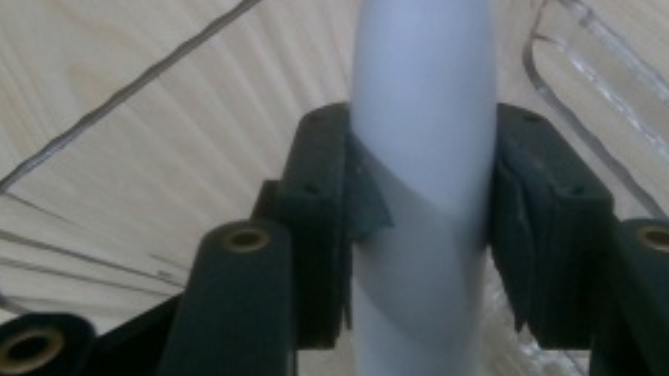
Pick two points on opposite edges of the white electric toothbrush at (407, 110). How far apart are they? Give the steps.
Physical size: about 2.2 cm
Opposite edges: (353, 110), (495, 110)
Size in pixels = 495 - 353 = 142 px
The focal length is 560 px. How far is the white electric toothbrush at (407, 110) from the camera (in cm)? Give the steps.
Distance from the camera = focal length * physical size / size in pixels = 560 * 2.2 / 142 = 8.7 cm
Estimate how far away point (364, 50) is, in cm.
8.6
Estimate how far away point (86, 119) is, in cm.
20.8
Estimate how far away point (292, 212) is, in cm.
7.2
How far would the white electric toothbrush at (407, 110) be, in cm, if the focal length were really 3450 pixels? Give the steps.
Distance from the camera = focal length * physical size / size in pixels = 3450 * 2.2 / 142 = 53.5 cm
